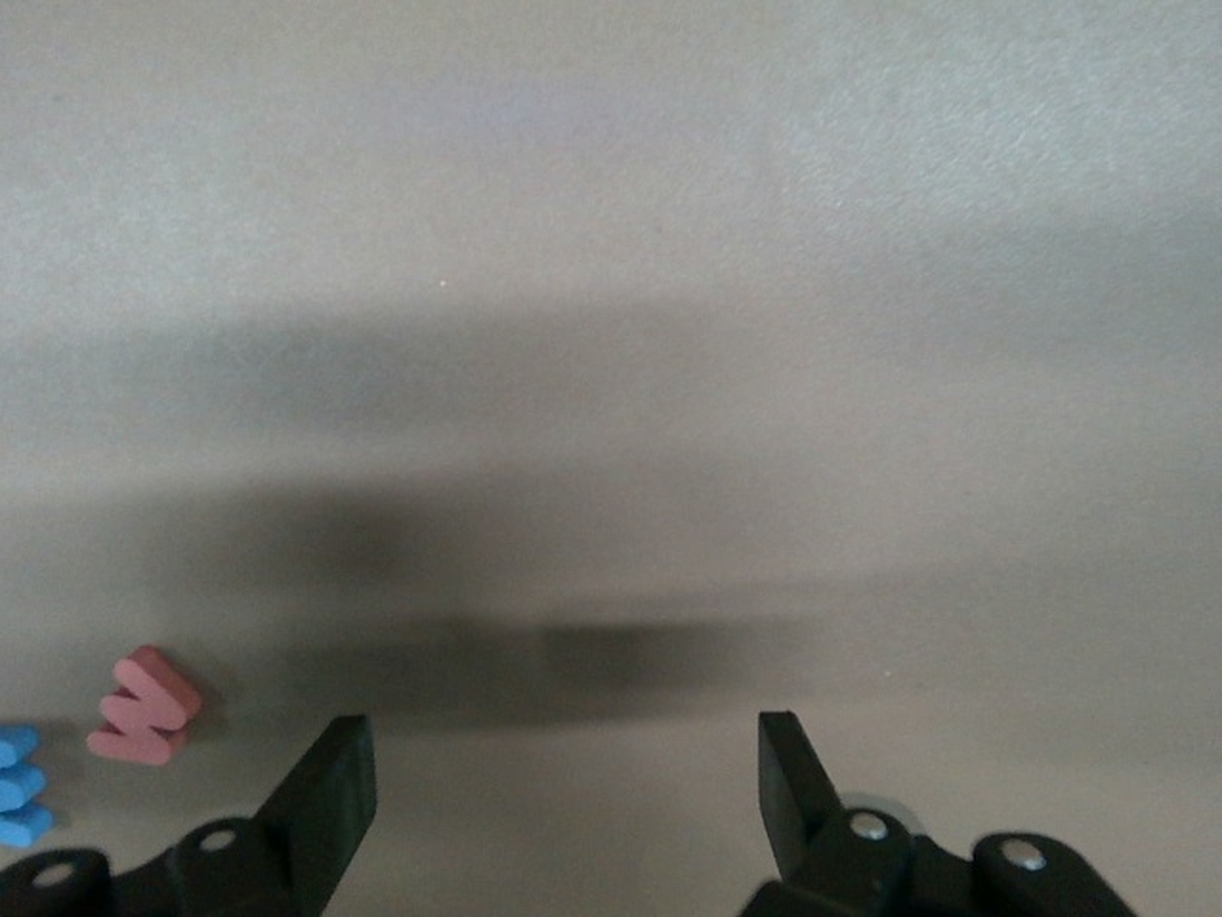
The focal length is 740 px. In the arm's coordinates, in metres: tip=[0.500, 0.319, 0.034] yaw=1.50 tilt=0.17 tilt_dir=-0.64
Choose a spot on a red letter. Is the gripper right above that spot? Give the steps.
Red letter: pixel (146, 703)
Spot straight below the gripper: (587, 641)
Offset right in the image ≈ -0.128 m
Offset up in the image ≈ -0.021 m
Image right, in the arm's axes = (cos(yaw), sin(yaw)) = (cos(1.50), sin(1.50)) = (0.071, 0.997)
Image up, in the arm's axes = (-sin(yaw), cos(yaw)) = (-0.997, 0.071)
Move = offset right * image right + offset up * image up = -0.128 * (0.071, 0.997) + (-0.021) * (-0.997, 0.071) = (0.012, -0.129) m
Target = tip + move = (0.500, 0.319) + (0.012, -0.129) = (0.512, 0.190) m
Length of the move = sqrt(0.012^2 + (-0.129)^2) = 0.130 m
Lined up (within 0.02 m)? 0.130 >= 0.02, so no
